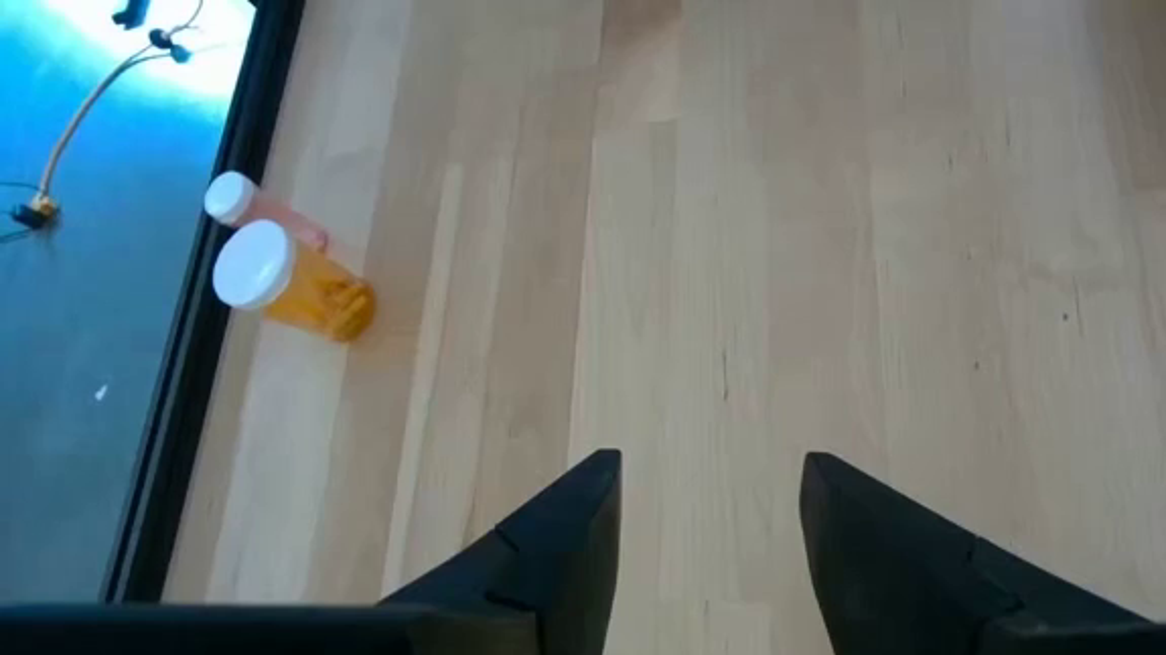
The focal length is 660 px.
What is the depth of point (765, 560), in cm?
26.5
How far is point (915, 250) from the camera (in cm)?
28.1
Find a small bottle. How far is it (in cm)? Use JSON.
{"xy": [276, 276], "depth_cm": 30.9}
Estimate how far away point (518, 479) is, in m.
0.311
